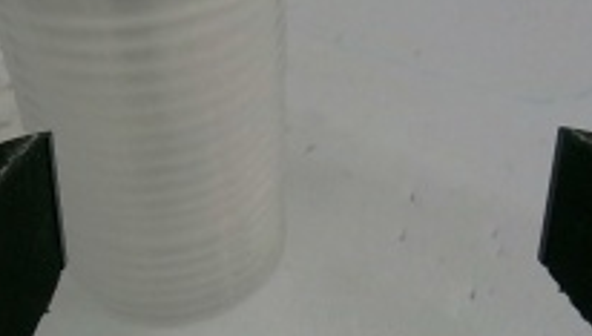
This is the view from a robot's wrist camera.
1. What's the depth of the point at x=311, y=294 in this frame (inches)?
7.1 inches
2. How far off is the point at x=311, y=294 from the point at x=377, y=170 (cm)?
5.9 centimetres
